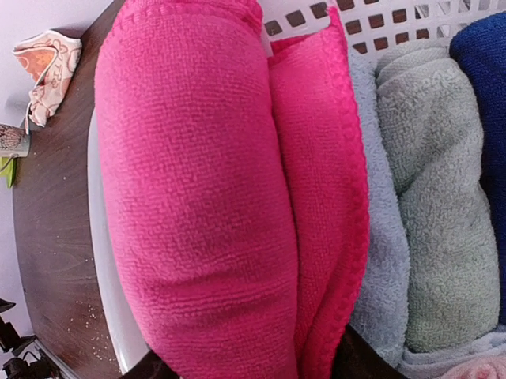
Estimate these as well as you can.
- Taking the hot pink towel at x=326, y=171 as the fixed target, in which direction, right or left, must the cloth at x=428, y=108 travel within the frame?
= left
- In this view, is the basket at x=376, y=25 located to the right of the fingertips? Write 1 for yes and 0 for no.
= 1
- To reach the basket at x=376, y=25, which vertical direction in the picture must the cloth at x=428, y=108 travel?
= up
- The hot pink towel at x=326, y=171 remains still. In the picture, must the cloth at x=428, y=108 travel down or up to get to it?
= down
